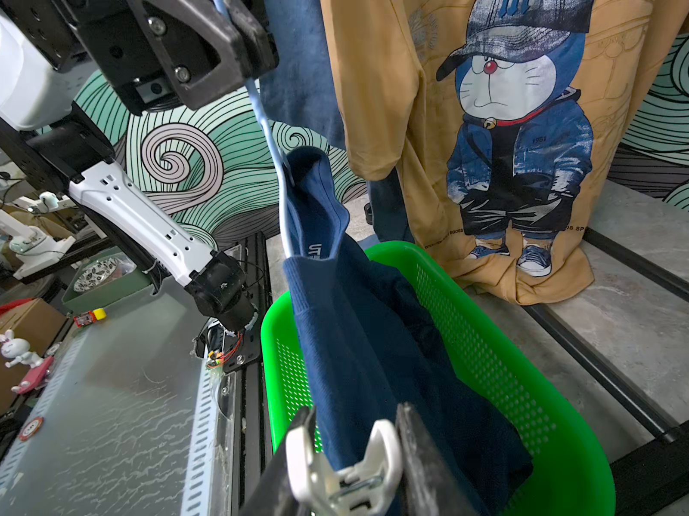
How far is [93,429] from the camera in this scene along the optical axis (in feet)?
1.730

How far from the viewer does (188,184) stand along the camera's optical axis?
73.7 cm

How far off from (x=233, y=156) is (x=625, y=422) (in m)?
0.822

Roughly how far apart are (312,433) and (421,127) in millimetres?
314

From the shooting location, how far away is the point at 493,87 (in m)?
0.349

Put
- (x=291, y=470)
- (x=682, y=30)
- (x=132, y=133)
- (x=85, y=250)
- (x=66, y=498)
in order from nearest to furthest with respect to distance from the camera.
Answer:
1. (x=291, y=470)
2. (x=682, y=30)
3. (x=66, y=498)
4. (x=132, y=133)
5. (x=85, y=250)

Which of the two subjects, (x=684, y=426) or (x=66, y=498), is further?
(x=66, y=498)

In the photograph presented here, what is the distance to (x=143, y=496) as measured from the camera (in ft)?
1.350

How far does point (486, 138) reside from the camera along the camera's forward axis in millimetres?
395

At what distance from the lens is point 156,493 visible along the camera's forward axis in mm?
409

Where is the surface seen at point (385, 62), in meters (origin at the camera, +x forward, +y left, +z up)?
(0.276, -0.039, 0.175)

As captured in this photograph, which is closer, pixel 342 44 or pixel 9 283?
pixel 342 44

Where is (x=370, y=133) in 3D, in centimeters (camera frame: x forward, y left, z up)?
(29.9, -2.8, 12.0)

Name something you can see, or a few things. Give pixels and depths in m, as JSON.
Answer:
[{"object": "white clothespin", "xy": [302, 469], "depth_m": 0.069}]

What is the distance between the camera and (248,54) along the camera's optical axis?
124 millimetres

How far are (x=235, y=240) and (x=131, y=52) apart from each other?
28.47 inches

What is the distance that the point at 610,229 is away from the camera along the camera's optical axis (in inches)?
18.83

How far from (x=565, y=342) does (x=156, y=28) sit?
47.4 centimetres
